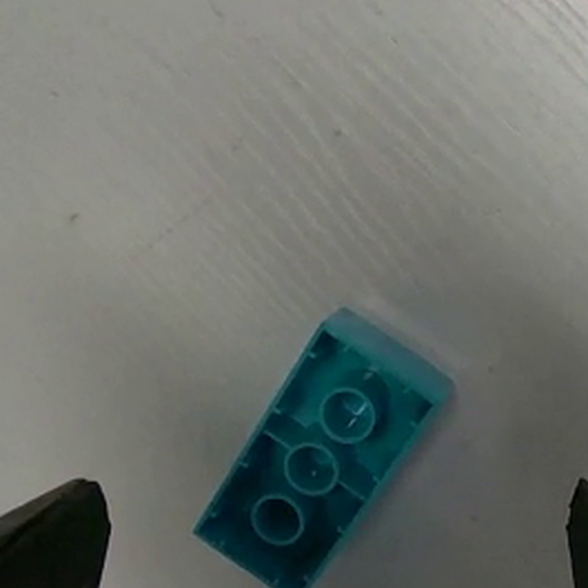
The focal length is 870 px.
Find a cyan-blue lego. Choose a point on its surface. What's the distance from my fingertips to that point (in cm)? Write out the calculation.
Where the fingertips would meet: pixel (336, 503), depth: about 14.9 cm
Cyan-blue lego: pixel (360, 393), depth: about 19.2 cm
Forward = object depth - fingertip depth = 19.2 - 14.9 = 4.3 cm
Right of the fingertips: about 0.3 cm
Down from the fingertips: about -1.9 cm
Distance = sqrt(forward^2 + right^2 + down^2) = sqrt(4.3^2 + 0.3^2 + (-1.9)^2) = 4.7 cm
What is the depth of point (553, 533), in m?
0.215
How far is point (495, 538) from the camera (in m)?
0.219
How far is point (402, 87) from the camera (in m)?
0.192
